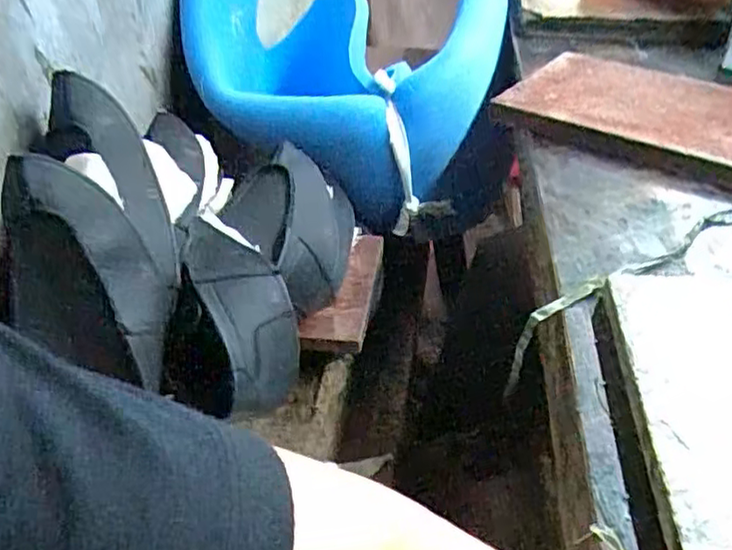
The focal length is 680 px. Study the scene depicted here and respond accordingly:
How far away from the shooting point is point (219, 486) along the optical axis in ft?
0.594

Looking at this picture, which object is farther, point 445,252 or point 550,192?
point 445,252

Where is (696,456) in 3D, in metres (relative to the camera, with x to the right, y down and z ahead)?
(0.173, 0.095, 0.349)

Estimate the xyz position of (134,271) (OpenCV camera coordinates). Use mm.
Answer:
(-207, -3, 619)

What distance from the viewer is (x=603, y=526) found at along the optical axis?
0.337 m

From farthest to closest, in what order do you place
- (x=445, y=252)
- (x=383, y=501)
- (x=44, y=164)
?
1. (x=445, y=252)
2. (x=44, y=164)
3. (x=383, y=501)

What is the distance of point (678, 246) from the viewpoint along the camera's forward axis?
1.716 feet

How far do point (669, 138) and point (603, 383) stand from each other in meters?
0.302

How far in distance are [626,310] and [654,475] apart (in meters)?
0.124

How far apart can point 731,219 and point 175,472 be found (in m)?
0.516

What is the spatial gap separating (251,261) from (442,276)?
404 millimetres

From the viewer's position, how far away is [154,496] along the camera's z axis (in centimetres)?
16.9

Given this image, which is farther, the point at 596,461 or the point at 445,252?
the point at 445,252

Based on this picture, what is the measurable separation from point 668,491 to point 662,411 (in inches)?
2.16

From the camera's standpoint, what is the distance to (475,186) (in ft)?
2.818

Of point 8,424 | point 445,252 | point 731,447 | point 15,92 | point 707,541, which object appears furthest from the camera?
point 445,252

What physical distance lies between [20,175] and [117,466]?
1.523 ft

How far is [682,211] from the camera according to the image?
55.8 cm

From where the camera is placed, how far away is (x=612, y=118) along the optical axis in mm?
654

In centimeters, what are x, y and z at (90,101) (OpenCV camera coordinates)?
(-25.0, -15.8, 63.4)

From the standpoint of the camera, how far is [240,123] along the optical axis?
2.942ft

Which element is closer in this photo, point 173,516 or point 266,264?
point 173,516

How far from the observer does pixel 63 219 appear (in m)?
0.571
